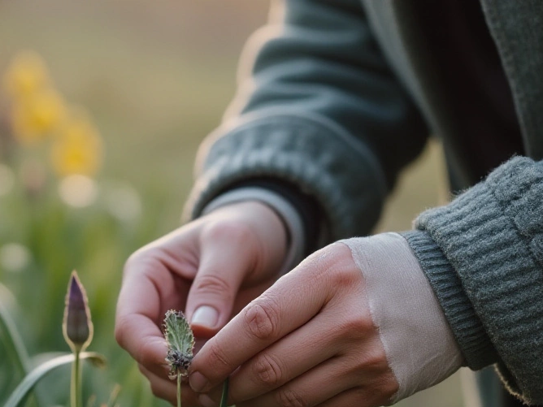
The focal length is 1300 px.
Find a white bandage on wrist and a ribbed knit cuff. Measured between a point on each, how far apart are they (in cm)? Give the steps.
White bandage on wrist: at (406, 313), depth ~ 61.2 cm
Ribbed knit cuff: at (523, 276), depth ~ 60.8 cm
Gap across the image ~ 5.7 cm
Depth gap = 61.2 - 60.8 = 0.4 cm
Straight-line distance = sqrt(gap across the image**2 + depth gap**2) = sqrt(5.7**2 + 0.4**2) = 5.7 cm
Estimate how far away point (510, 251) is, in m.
0.610
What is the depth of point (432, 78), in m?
0.750
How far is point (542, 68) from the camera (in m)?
0.684
